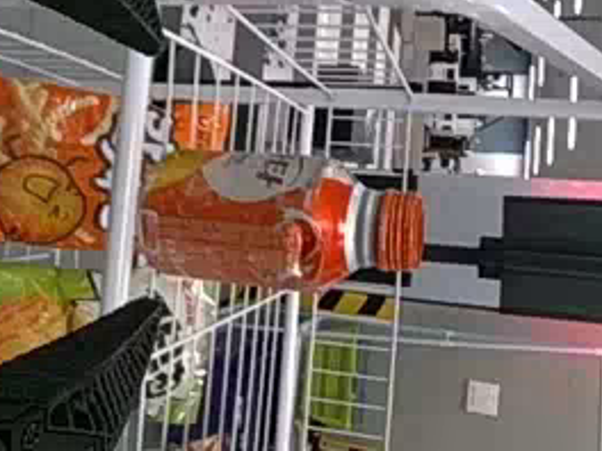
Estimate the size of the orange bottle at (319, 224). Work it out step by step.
Real size ≈ 13.0 cm
Endpoints: (143, 211), (423, 232)
Size in pixels = √((423 - 143)² + (232 - 211)²) = 281 px
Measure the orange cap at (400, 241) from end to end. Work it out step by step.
Real size ≈ 3.4 cm
Endpoints: (400, 194), (400, 269)
Size in pixels = 269 - 194 = 75 px
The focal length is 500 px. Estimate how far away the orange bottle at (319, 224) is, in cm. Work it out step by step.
Distance from the camera = focal length · real size / size in pixels = 500 · 13.0 / 281 = 23.1 cm
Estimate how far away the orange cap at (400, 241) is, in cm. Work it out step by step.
Distance from the camera = focal length · real size / size in pixels = 500 · 3.4 / 75 = 22.7 cm
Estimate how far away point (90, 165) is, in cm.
43.3
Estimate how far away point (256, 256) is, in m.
0.217
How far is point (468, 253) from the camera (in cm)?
132.3
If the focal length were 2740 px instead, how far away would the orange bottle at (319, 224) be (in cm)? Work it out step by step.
Distance from the camera = focal length · real size / size in pixels = 2740 · 13.0 / 281 = 126.8 cm
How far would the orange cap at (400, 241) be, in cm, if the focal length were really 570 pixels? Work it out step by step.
Distance from the camera = focal length · real size / size in pixels = 570 · 3.4 / 75 = 25.8 cm
